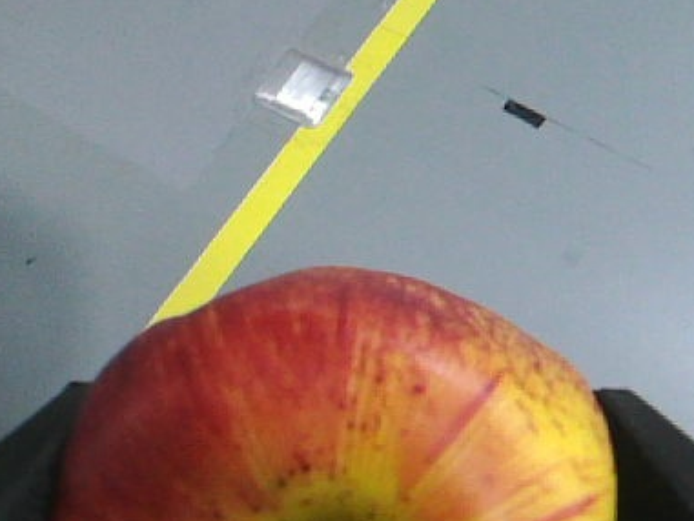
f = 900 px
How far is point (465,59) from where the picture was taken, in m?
About 1.356 m.

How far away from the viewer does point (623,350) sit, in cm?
113.5 cm or so.

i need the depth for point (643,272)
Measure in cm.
I'd say 117.5 cm.

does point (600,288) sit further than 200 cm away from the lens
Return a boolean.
False

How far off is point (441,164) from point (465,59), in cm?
Looks like 19.0 cm.

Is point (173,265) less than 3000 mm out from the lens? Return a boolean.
True

